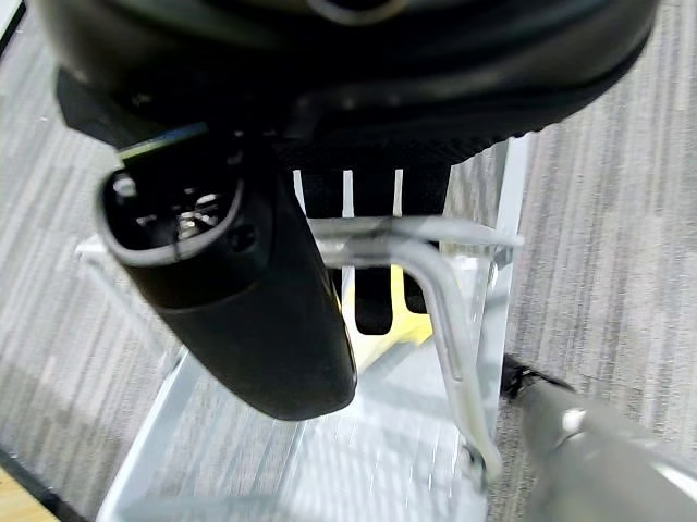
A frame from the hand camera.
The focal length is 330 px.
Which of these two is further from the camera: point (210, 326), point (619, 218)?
point (619, 218)
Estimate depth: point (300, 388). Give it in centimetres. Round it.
8 cm
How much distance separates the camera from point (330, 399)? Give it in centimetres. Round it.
9 cm
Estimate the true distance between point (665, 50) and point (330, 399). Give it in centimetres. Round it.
94 cm
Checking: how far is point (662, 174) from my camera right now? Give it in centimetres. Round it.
57 cm
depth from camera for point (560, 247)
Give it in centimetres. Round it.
59 cm
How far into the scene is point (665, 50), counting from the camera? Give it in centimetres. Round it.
62 cm
